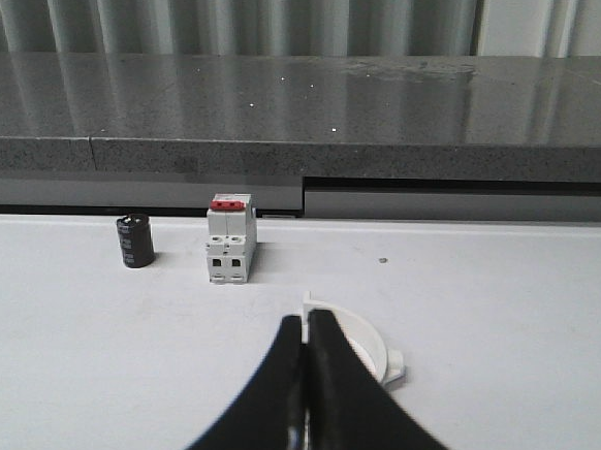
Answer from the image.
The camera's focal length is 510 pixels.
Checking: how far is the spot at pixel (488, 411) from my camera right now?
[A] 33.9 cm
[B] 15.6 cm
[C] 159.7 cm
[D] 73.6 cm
A
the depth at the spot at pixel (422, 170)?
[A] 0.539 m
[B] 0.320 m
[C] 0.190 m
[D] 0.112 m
A
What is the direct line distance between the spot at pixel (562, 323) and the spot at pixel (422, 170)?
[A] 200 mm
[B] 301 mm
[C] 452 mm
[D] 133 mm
A
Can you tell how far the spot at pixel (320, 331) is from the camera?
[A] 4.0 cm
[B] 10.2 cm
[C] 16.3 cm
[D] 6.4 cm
B
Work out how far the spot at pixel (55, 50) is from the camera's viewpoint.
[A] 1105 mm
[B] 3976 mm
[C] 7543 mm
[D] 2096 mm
A
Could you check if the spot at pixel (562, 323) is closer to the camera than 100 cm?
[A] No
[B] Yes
B
